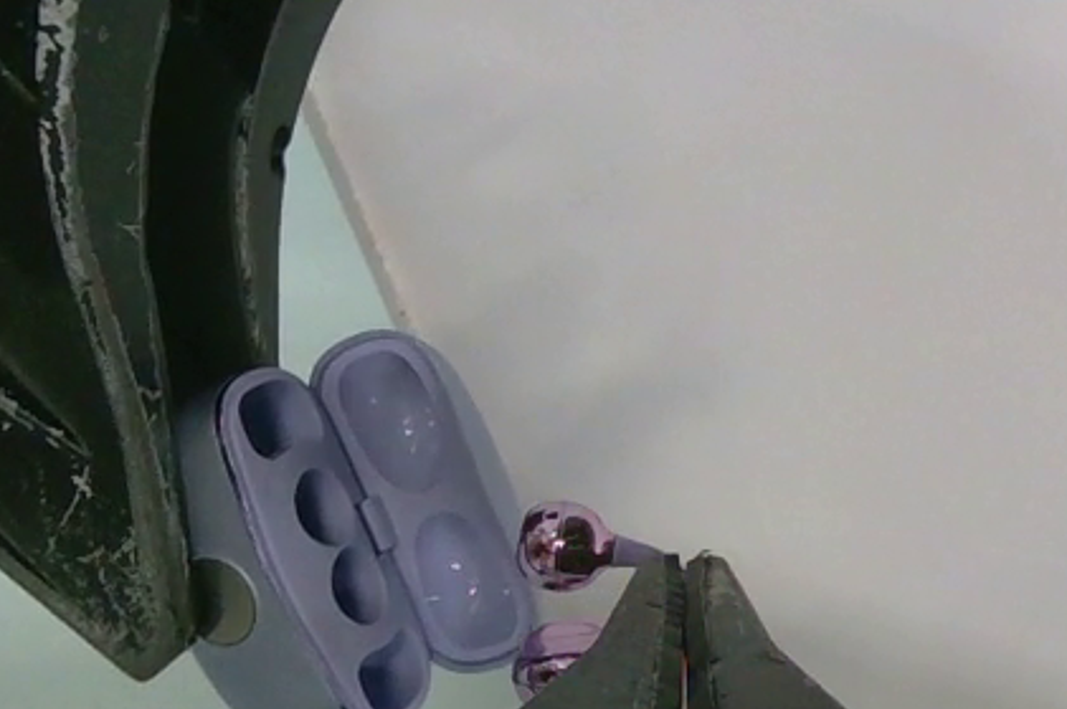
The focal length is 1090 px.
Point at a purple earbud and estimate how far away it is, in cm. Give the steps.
Pixel: (571, 548)
Edge pixels: (558, 591), (602, 519)
Size in the image = sqrt((602 - 558)^2 + (591 - 519)^2) = 84 px
Physical size ≈ 1.1 cm
Distance from the camera = focal length * physical size / size in the image = 1090 * 1.1 / 84 = 14.3 cm
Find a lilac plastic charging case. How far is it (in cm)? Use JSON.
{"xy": [345, 497], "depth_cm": 17.9}
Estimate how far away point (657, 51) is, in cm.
66.9
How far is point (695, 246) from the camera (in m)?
0.67
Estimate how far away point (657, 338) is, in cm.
68.7
